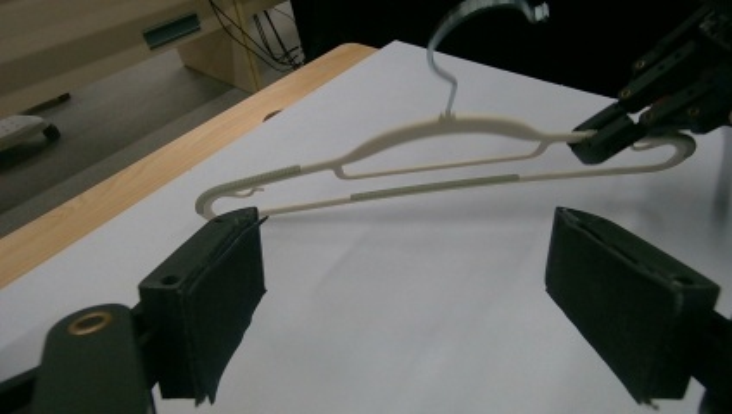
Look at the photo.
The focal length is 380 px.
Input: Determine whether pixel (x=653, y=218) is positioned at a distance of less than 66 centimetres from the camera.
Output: yep
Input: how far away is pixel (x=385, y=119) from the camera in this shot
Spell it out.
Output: forty-five centimetres
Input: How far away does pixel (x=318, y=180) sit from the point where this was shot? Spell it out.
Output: thirty-eight centimetres
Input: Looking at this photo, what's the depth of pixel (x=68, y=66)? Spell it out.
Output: one hundred eleven centimetres
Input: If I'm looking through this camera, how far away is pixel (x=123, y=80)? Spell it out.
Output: one hundred eighty-one centimetres
